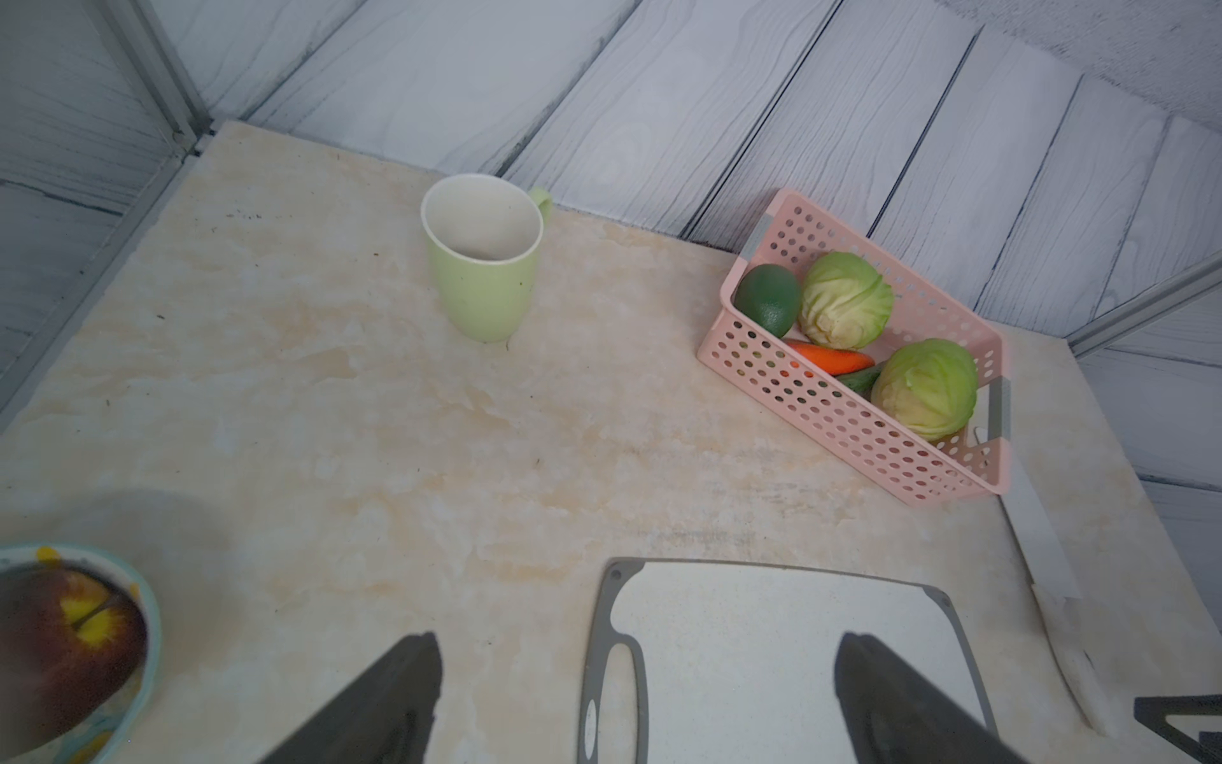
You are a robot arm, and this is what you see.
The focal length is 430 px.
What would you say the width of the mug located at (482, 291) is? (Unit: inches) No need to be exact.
Probably around 3 inches.
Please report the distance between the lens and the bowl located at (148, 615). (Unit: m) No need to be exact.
Looks like 0.20 metres.
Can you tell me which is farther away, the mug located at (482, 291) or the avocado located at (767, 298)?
I think the avocado.
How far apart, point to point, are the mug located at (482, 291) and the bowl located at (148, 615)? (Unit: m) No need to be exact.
Around 0.23 metres, point to point.
